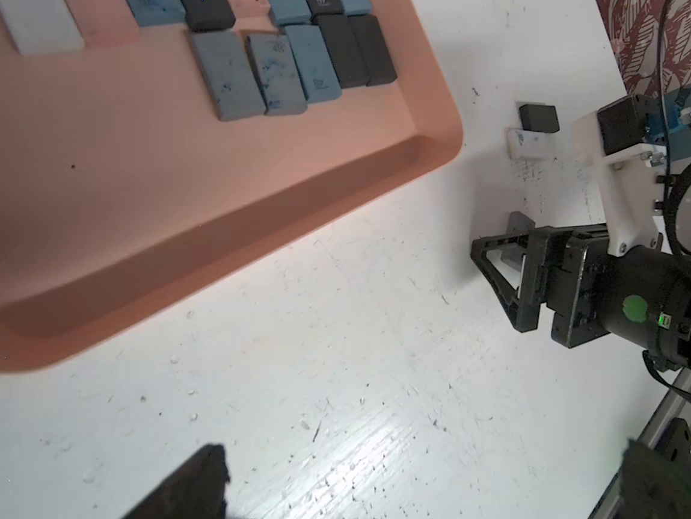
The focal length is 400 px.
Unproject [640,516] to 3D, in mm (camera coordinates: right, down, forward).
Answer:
(63, 52, 80)

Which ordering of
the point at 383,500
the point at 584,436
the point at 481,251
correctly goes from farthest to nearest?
the point at 584,436 → the point at 481,251 → the point at 383,500

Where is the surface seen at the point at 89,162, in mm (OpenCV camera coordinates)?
(-120, -45, 221)

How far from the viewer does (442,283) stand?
11.88 inches

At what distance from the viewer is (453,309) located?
303 millimetres

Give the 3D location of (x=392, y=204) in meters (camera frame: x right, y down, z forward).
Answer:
(0.036, -0.038, 0.291)

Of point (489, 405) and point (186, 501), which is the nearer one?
point (186, 501)

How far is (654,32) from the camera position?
1.464 feet

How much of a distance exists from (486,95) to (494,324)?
190 millimetres

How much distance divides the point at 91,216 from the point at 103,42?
0.08 meters

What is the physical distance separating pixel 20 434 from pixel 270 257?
0.411 feet

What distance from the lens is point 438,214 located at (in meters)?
0.31

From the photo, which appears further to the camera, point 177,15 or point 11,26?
point 177,15

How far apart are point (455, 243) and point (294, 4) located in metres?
0.19

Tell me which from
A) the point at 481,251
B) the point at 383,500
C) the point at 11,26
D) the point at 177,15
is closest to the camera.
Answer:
the point at 11,26

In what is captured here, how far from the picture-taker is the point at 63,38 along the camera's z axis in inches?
8.41

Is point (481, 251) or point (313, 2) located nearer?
point (313, 2)

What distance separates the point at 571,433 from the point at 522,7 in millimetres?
392

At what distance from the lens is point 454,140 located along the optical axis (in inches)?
10.86

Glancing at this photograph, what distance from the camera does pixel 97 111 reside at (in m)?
0.22

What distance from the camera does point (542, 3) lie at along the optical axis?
1.287 ft

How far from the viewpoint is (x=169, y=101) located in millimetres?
238

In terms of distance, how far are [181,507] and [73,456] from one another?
15.5cm
